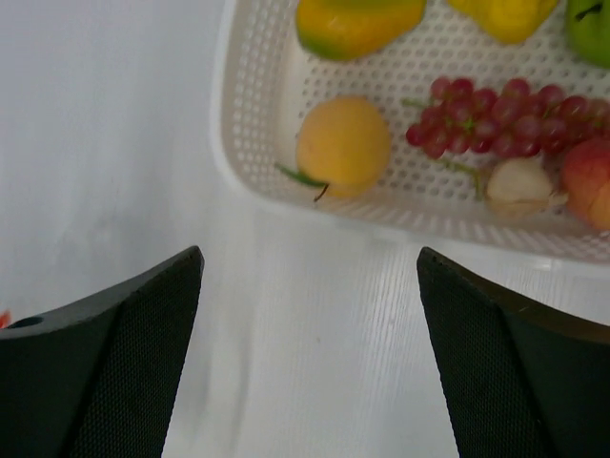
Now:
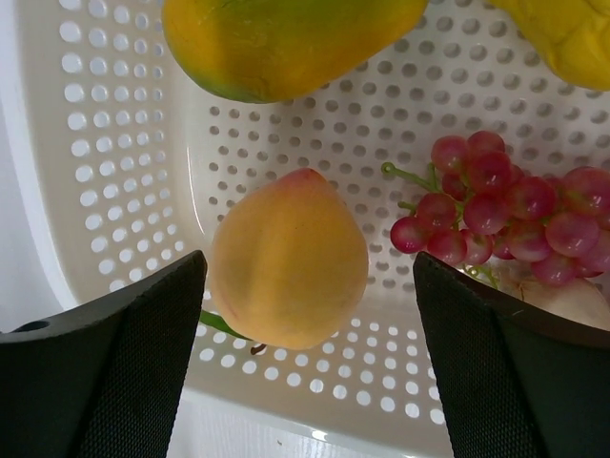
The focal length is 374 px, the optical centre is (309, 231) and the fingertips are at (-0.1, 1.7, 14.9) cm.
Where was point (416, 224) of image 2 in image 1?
[420, 128]
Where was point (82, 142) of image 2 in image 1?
[244, 58]
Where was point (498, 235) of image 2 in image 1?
[471, 133]
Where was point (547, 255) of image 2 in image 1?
[498, 133]
